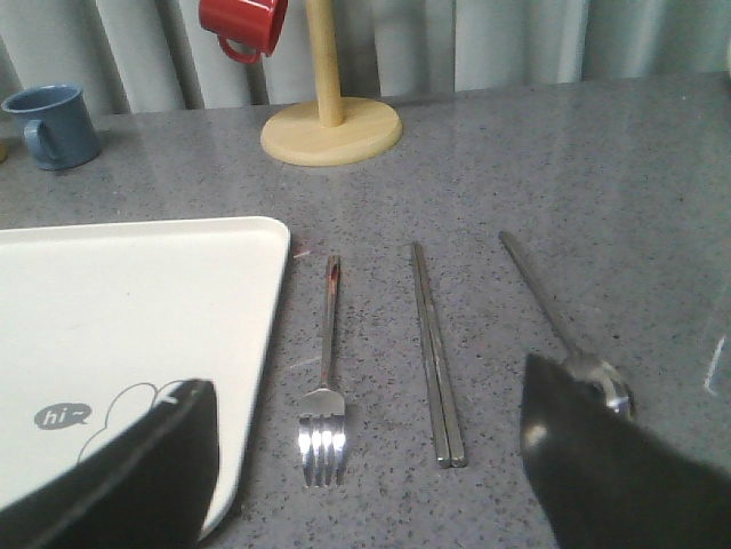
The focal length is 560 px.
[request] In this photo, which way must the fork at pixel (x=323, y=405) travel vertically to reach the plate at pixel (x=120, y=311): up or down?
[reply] Up.
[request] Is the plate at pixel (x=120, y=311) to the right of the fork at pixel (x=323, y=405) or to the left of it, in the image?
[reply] Left.
